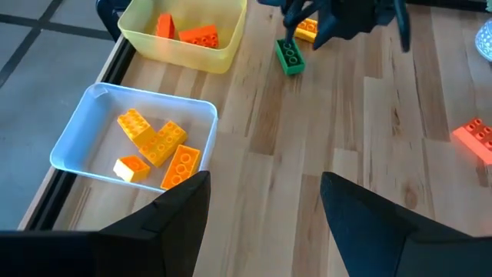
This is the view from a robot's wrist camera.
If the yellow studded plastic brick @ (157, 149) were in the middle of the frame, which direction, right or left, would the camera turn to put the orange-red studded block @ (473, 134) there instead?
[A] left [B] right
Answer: [B] right
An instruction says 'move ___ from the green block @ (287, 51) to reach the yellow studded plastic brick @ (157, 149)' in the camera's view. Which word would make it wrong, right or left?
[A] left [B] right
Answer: [B] right
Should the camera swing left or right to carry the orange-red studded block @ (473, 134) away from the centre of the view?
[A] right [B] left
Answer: [B] left
